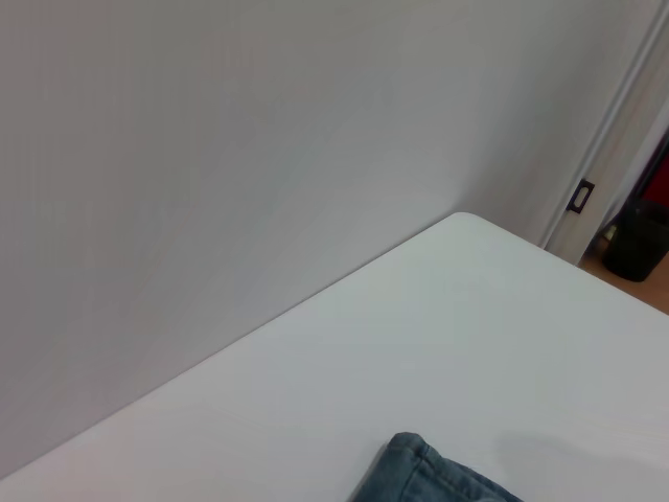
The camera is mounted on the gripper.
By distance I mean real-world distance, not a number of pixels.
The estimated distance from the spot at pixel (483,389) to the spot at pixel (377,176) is 21.1 cm.
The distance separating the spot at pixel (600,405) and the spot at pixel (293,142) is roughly 36.7 cm.
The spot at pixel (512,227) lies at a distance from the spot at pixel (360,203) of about 63.4 cm.
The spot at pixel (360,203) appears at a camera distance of 58.6 cm.
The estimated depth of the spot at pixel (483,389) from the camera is 55.7 cm.
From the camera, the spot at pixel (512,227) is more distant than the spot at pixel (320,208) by 61.5 cm.
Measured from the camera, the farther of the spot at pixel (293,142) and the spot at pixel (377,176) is the spot at pixel (377,176).
